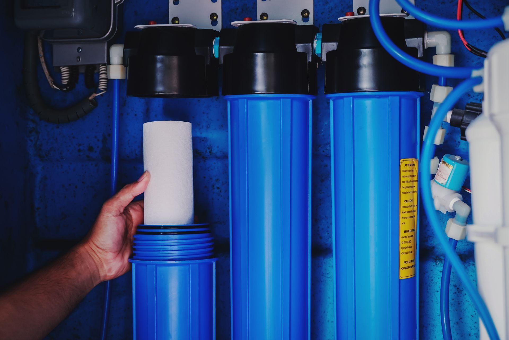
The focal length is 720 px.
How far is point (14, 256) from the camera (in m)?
1.07
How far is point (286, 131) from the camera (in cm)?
92.8
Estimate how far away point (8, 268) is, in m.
1.06
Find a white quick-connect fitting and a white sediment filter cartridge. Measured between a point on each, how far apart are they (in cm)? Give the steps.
White quick-connect fitting: pixel (437, 101), depth ≈ 92.8 cm
White sediment filter cartridge: pixel (168, 172), depth ≈ 96.4 cm
Difference in the image plane ≈ 36.1 cm
Depth difference = 96.4 − 92.8 = 3.6 cm
Distance = √(difference in the image plane² + depth difference²) = √(36.1² + 3.6²) = 36.3 cm
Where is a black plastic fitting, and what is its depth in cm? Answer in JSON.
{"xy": [465, 117], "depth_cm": 88.9}
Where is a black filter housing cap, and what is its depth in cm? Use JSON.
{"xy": [370, 57], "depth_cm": 88.4}
